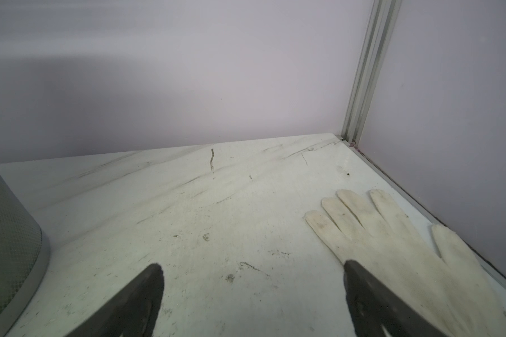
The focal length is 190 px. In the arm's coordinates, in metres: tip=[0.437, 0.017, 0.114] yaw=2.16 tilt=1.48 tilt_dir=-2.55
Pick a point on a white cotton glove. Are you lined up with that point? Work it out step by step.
White cotton glove: pixel (443, 287)
Where the gripper would land, going straight down: below the picture
Offset right in the picture ~ 0.177 m
Offset up in the picture ~ 0.037 m
Picture right, in the arm's axes = (cos(yaw), sin(yaw)) = (cos(2.16), sin(2.16)) = (-0.556, 0.831)
Picture up, in the arm's axes = (-sin(yaw), cos(yaw)) = (-0.831, -0.556)
Move = offset right * picture right + offset up * picture up = 0.177 * (-0.556, 0.831) + 0.037 * (-0.831, -0.556) = (-0.129, 0.127) m
New position = tip + move = (0.437, 0.017) + (-0.129, 0.127) = (0.308, 0.144) m
Distance to move = sqrt((-0.129)**2 + 0.127**2) = 0.181 m
Lined up (within 0.02 m)? 0.181 >= 0.02, so no
